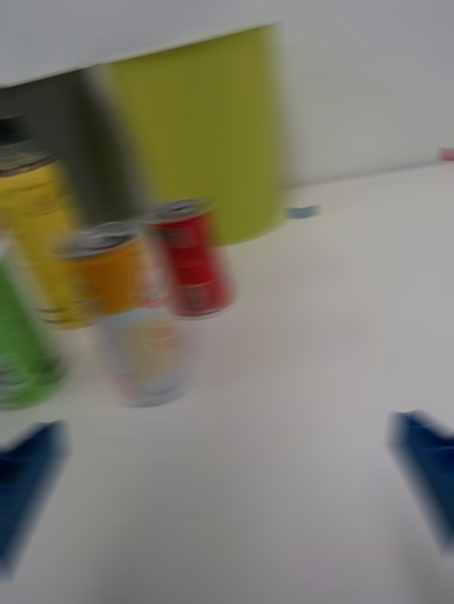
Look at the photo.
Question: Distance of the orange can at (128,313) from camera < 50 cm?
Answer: yes

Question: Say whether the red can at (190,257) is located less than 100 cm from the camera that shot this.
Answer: yes

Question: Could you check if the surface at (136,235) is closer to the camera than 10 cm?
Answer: no

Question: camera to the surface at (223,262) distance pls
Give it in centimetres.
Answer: about 53.8 cm

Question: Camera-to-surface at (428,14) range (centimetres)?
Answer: about 56.9 cm

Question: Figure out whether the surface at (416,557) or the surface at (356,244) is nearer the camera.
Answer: the surface at (416,557)

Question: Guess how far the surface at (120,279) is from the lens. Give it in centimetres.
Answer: about 29.8 cm

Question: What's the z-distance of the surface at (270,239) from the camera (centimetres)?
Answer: about 56.4 cm

